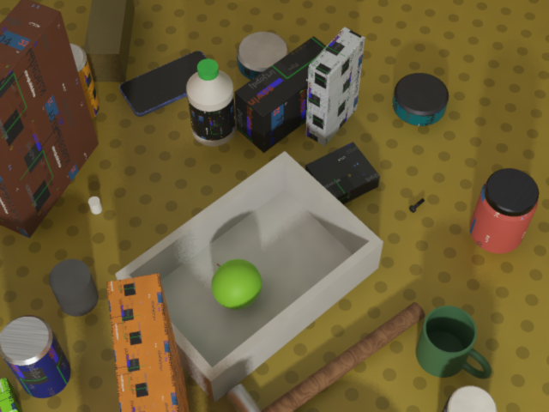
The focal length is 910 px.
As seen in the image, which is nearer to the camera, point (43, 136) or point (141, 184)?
point (43, 136)

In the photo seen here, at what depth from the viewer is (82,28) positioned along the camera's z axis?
5.024ft

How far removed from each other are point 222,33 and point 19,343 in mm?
662

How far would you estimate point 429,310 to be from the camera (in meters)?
1.251

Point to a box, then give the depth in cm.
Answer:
(334,86), 129.4 cm

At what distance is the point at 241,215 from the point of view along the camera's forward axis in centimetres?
131.3

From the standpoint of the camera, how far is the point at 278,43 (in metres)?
1.465

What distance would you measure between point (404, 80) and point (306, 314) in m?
0.437

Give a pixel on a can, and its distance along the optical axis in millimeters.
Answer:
(420, 99), 1403 millimeters

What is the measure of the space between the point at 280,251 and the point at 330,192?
0.369 feet

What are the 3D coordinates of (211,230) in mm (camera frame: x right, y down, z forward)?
(-89, 34, 1280)

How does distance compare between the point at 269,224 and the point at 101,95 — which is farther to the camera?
the point at 101,95

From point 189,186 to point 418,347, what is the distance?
1.370ft

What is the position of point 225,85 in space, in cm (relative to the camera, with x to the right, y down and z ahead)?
(-7.2, -17.5, 131.8)

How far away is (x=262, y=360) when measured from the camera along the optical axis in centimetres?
120.3

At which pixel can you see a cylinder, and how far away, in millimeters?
(74, 287), 1201 millimeters

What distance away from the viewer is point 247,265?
121.5 cm

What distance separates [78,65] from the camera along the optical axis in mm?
1329

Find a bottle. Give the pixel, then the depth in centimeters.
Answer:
[211,105], 131.5 centimeters

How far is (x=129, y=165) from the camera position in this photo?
1383 millimetres
